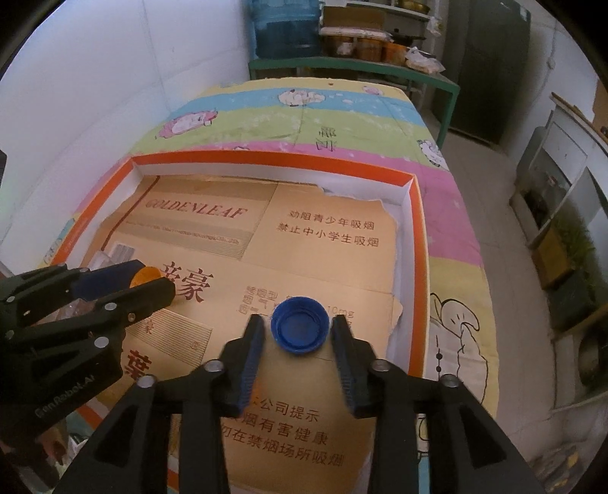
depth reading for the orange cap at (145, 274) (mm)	134
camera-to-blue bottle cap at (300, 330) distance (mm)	119
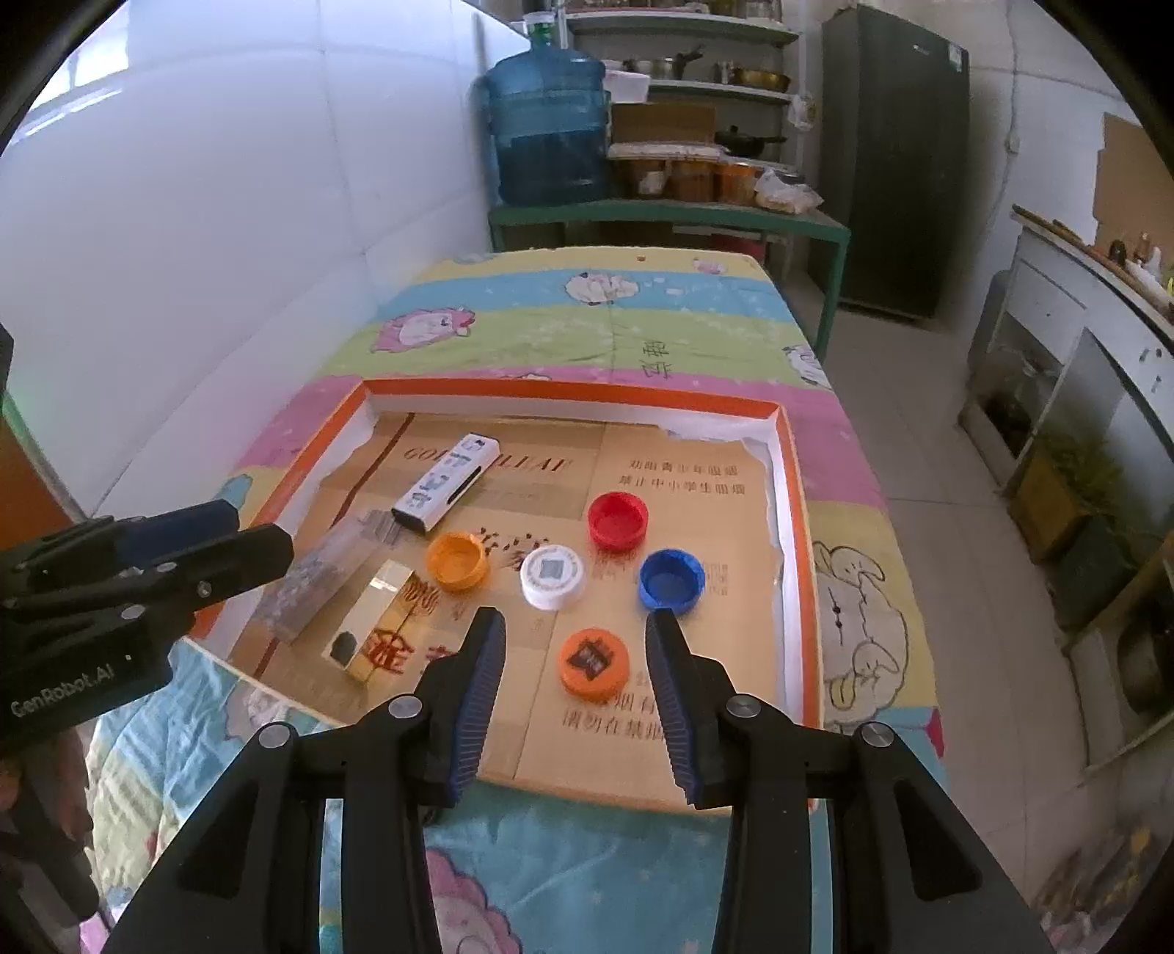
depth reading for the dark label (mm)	176
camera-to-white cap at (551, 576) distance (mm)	203
